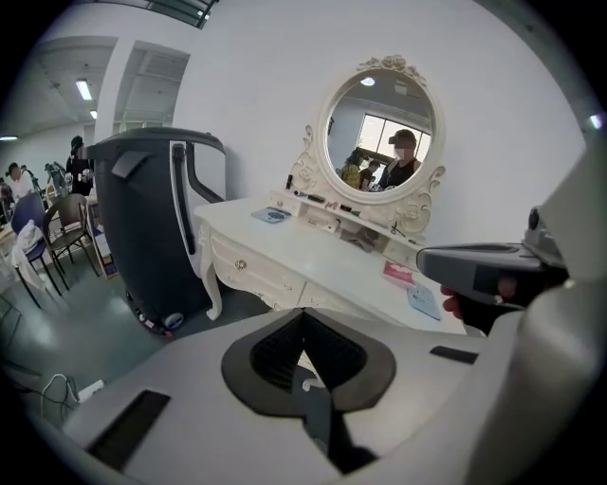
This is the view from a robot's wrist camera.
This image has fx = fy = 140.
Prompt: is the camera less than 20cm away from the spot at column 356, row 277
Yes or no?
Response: No

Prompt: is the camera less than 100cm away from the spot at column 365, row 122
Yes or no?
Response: Yes

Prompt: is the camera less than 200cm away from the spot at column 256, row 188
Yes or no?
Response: Yes

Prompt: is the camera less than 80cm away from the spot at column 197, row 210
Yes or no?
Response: Yes

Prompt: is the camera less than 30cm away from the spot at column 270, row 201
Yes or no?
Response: No

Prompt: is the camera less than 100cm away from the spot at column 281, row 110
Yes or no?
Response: Yes

